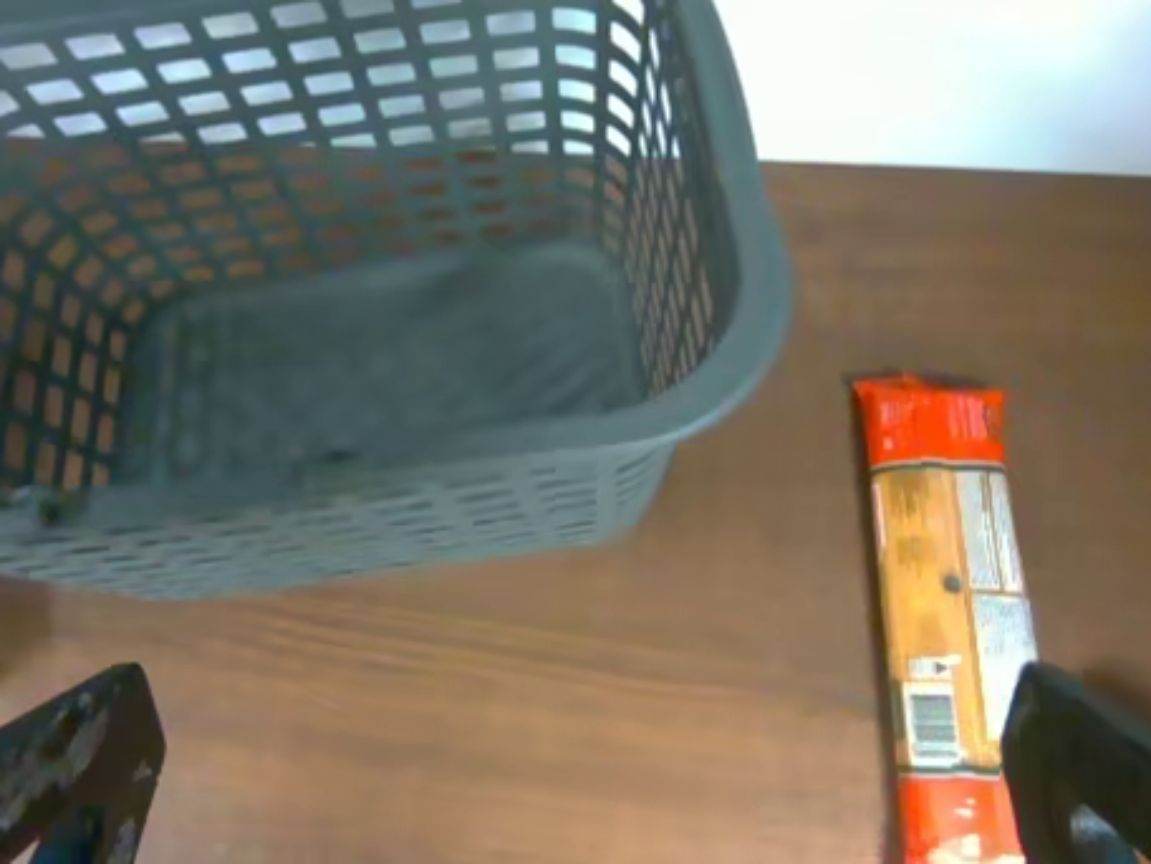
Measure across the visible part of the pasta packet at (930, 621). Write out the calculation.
Physical size: about 8.8 cm
Endpoints: (877, 626), (1030, 612)
Apparent size = sqrt((1030 - 877)^2 + (626 - 612)^2) = 154 px
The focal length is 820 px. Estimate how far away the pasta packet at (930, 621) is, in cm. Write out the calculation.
Depth = focal length * physical size / apparent size = 820 * 8.8 / 154 = 46.9 cm
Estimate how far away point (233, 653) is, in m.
0.528
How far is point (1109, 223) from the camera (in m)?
0.624
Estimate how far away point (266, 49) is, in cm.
44.2
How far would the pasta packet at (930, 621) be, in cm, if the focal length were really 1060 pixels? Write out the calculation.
Depth = focal length * physical size / apparent size = 1060 * 8.8 / 154 = 60.6 cm
